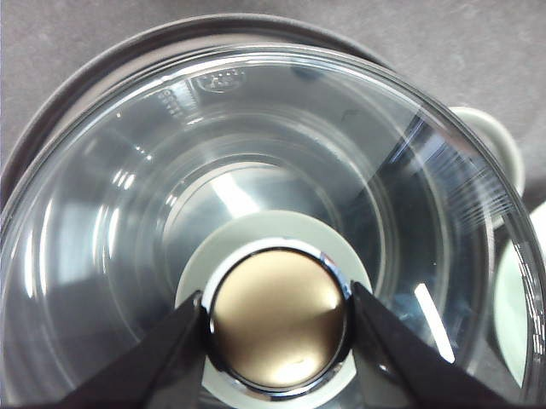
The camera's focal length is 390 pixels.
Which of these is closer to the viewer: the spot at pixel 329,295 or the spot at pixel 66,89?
spot at pixel 329,295
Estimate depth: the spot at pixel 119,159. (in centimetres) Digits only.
19.5
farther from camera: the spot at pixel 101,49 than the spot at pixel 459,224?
Yes
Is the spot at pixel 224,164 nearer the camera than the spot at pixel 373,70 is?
No
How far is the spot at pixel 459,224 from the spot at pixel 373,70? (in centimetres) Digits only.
9.2
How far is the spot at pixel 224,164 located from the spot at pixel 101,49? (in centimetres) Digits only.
16.6
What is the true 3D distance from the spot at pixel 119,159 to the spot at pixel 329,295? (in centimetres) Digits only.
13.5
